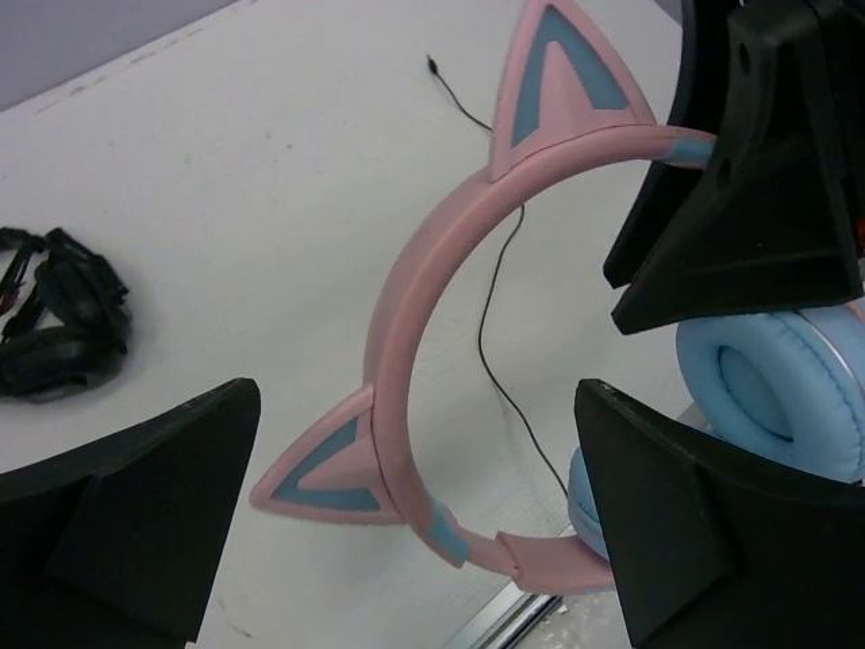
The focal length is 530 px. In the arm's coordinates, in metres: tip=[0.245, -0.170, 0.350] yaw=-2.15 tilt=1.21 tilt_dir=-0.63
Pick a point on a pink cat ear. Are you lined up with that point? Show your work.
Pink cat ear: at (329, 480)
Spot straight below the gripper: (414, 390)
Gap right in the picture ≈ -0.024 m
Gap up in the picture ≈ -0.024 m
Picture right, in the arm's axes = (cos(yaw), sin(yaw)) = (cos(-2.15), sin(-2.15)) = (-0.547, -0.837)
Picture up, in the arm's axes = (-sin(yaw), cos(yaw)) = (0.837, -0.547)
Move = gap right × picture right + gap up × picture up = -0.024 × (-0.547, -0.837) + (-0.024) × (0.837, -0.547) = (-0.007, 0.033) m
Target = tip + move = (0.245, -0.170) + (-0.007, 0.033) = (0.238, -0.137) m
Length of the move = √((-0.007)² + 0.033²) = 0.034 m
Lined up (within 0.02 m)? 0.034 ≥ 0.02, so no
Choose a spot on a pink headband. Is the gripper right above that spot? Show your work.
Pink headband: at (575, 115)
Spot straight below the gripper: (414, 390)
Gap right in the picture ≈ 0.039 m
Gap up in the picture ≈ 0.068 m
Picture right, in the arm's axes = (cos(yaw), sin(yaw)) = (cos(-2.15), sin(-2.15)) = (-0.547, -0.837)
Picture up, in the arm's axes = (-sin(yaw), cos(yaw)) = (0.837, -0.547)
Move = gap right × picture right + gap up × picture up = 0.039 × (-0.547, -0.837) + 0.068 × (0.837, -0.547) = (0.036, -0.070) m
Target = tip + move = (0.245, -0.170) + (0.036, -0.070) = (0.281, -0.240) m
Length of the move = √(0.036² + (-0.070)²) = 0.079 m
Lined up (within 0.02 m)? 0.079 ≥ 0.02, so no
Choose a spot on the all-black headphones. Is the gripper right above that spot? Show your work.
All-black headphones: at (52, 361)
Spot straight below the gripper: (414, 390)
Gap right in the picture ≈ -0.269 m
Gap up in the picture ≈ 0.080 m
Picture right, in the arm's axes = (cos(yaw), sin(yaw)) = (cos(-2.15), sin(-2.15)) = (-0.547, -0.837)
Picture up, in the arm's axes = (-sin(yaw), cos(yaw)) = (0.837, -0.547)
Move = gap right × picture right + gap up × picture up = -0.269 × (-0.547, -0.837) + 0.080 × (0.837, -0.547) = (0.214, 0.181) m
Target = tip + move = (0.245, -0.170) + (0.214, 0.181) = (0.459, 0.011) m
Length of the move = √(0.214² + 0.181²) = 0.280 m
Lined up (within 0.02 m)? 0.280 ≥ 0.02, so no
